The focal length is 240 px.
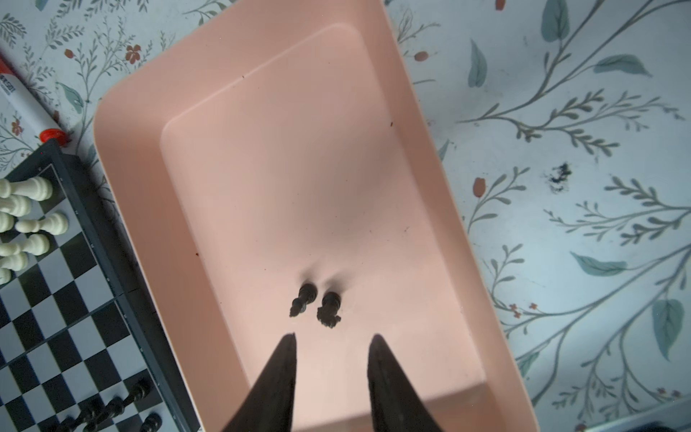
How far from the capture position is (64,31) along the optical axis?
0.200 meters

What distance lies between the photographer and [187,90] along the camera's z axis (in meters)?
0.167

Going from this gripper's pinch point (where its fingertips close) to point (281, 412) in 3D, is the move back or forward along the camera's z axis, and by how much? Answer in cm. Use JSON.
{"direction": "back", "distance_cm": 2.6}

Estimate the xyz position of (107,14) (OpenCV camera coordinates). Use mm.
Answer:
(-179, -145, 191)

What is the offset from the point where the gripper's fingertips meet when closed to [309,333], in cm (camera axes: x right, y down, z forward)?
(-1.6, 3.4, 8.2)

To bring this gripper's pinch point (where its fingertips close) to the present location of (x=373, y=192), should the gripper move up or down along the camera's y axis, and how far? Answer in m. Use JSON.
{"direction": "up", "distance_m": 0.061}

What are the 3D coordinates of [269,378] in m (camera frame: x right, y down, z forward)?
(-0.018, 0.046, 0.070)

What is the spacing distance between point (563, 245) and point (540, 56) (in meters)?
0.104

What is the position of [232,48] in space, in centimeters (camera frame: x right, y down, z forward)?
(-6.2, -9.4, 15.0)

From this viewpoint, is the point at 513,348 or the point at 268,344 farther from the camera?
the point at 268,344

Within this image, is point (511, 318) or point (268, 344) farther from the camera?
point (268, 344)

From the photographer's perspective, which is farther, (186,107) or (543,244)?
(186,107)

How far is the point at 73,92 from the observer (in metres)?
0.202

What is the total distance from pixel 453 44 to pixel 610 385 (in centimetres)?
21.4

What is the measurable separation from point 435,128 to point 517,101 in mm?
47

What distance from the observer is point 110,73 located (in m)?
0.194

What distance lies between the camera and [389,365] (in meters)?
0.074

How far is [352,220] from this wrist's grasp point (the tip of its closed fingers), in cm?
8.4

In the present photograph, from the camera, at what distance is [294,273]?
0.572 ft

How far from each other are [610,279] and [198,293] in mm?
264

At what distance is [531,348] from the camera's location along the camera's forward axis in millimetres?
151

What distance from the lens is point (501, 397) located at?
14.3cm

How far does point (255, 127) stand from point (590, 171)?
0.209 meters

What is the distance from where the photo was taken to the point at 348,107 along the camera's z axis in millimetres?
160

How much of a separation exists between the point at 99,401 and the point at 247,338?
0.135 m
